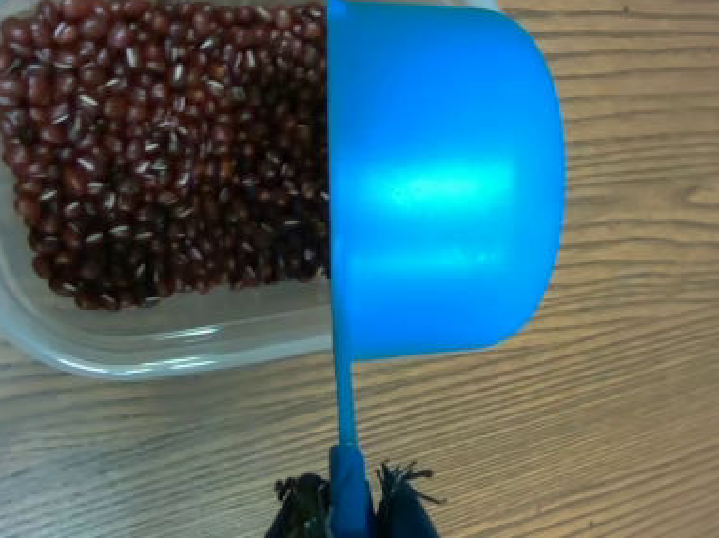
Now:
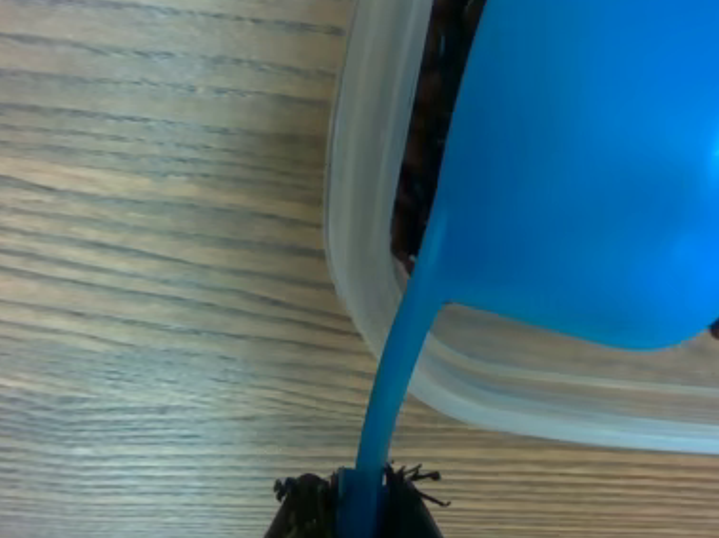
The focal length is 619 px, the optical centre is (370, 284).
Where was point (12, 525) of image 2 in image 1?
out of view
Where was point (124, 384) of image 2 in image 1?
out of view
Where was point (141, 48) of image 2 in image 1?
out of view
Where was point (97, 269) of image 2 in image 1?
out of view
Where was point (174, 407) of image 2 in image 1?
out of view
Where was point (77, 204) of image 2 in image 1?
out of view
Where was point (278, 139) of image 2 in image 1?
out of view
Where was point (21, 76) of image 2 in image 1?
out of view
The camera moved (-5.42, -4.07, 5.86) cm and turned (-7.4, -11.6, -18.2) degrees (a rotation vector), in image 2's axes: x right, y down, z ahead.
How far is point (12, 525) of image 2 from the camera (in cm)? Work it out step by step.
Match in image 1: out of view, so can't triangulate
Estimated depth ≈ 20.6 cm
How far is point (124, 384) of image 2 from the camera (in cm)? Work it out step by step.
Match in image 1: out of view, so can't triangulate
Estimated depth ≈ 18.9 cm
